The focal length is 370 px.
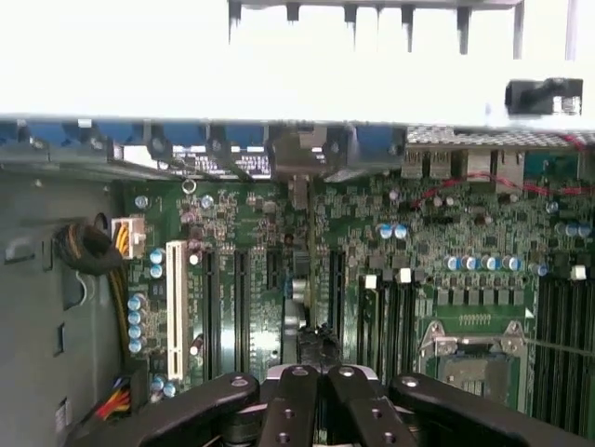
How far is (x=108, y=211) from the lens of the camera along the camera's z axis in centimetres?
22.1

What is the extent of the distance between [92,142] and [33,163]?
2.8 cm

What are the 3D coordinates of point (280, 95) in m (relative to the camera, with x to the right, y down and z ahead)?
(-0.004, -0.031, 0.085)

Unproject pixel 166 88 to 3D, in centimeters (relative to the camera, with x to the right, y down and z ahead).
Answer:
(-3.0, -3.2, 8.3)

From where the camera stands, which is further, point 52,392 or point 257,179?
point 257,179

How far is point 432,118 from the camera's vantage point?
87 mm

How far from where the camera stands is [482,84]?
0.087 m

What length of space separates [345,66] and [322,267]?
166 mm

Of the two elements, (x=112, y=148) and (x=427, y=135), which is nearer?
(x=112, y=148)

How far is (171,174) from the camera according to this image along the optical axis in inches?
7.80

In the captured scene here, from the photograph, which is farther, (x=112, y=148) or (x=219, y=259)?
(x=219, y=259)

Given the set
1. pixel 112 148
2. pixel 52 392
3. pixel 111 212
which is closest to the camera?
pixel 112 148

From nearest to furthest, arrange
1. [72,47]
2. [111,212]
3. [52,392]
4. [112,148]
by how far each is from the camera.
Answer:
[72,47], [112,148], [52,392], [111,212]

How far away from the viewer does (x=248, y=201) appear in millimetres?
234

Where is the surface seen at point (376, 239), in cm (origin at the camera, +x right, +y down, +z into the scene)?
(5.2, 0.8, 23.9)

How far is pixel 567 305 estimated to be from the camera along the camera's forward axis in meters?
0.245

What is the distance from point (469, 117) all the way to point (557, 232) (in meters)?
0.208

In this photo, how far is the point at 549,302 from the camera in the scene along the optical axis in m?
0.245

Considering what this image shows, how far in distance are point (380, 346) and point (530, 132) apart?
0.597 ft

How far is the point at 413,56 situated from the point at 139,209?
196mm

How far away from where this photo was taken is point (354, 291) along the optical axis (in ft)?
0.788

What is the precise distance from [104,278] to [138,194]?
56mm

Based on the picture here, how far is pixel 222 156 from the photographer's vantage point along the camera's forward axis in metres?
0.128
